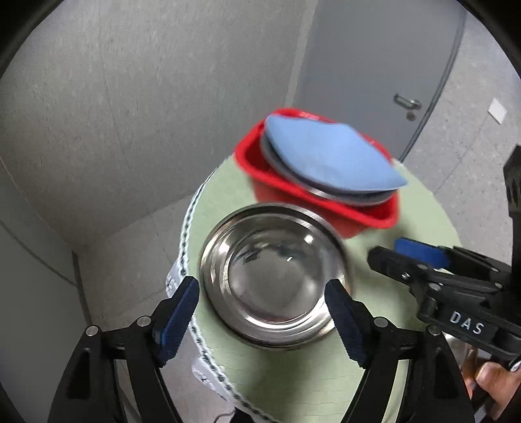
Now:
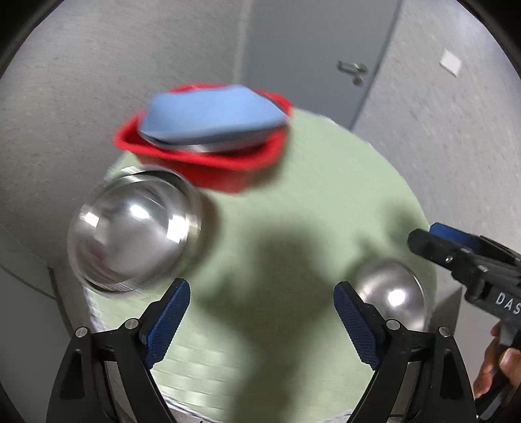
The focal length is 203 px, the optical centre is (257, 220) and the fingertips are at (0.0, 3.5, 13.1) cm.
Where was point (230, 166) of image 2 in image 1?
[362, 220]
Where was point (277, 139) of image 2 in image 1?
[394, 199]
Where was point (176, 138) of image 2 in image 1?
[317, 182]
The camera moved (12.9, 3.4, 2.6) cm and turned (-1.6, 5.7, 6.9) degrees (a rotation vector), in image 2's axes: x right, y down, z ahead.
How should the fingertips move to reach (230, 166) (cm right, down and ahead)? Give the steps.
Same point in image 1: (362, 220)
Lens distortion: too large to triangulate
Depth by eye ≈ 20.3 cm
Right of the camera ≈ -2.8 cm
Down from the camera ≈ -5.6 cm
Offset = (right, down, depth) − fingertips = (-2.8, -5.6, 20.3) − (0.0, 3.5, 13.1) = (-2.8, -9.1, 7.2) cm
Between the fingers? no
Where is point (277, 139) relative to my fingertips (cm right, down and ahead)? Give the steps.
Same point in image 1: (394, 199)
Lens distortion: too large to triangulate
Depth by eye ≈ 23.5 cm
Right of the camera ≈ 2.4 cm
Down from the camera ≈ -10.0 cm
Offset = (right, down, depth) − fingertips = (2.4, -10.0, 23.5) − (0.0, 3.5, 13.1) = (2.4, -13.5, 10.4) cm
Between the fingers? no
